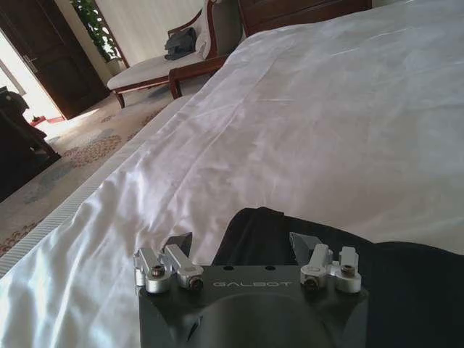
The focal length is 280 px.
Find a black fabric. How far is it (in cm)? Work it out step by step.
Position in the image: (179, 45)
Opposite edges: (167, 49), (195, 37)
Size in the image = √((195 − 167)² + (49 − 37)²) = 30 px
True size ≈ 35.3 cm
Distance = focal length × true size ÷ size in the image = 280 × 35.3 ÷ 30 = 329.5 cm
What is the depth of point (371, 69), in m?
0.674
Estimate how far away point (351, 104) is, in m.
0.578
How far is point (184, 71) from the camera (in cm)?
167.7
